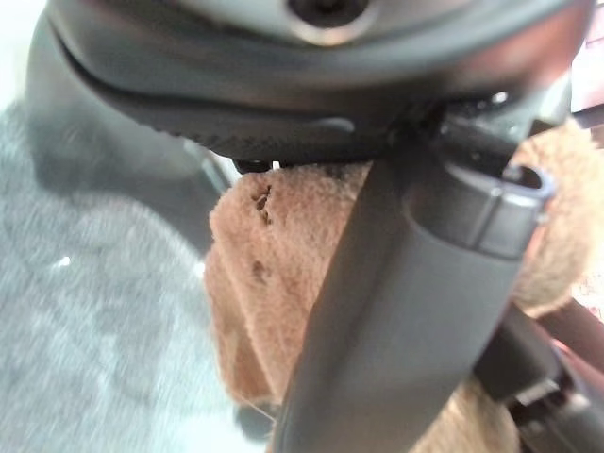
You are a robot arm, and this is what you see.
**For pixel (134, 236) and pixel (270, 237), how much farther from the camera is the first? (in metres)**
0.137 m

**From where this photo was taken, how far away is pixel (216, 139)? (in metres)**
0.067 m

**What's the range from the camera to pixel (268, 140)? (in metres)**
0.063 m

**Depth to pixel (407, 339), please. (in metres)**
0.060 m

**distance from pixel (270, 237) to pixel (443, 58)? (in metres)**
0.059 m

**Tell me how far into the scene pixel (443, 58) sits, measured from the camera. (in metres)**
0.046 m

**what depth is pixel (358, 34) at
(in metres)**
0.046 m

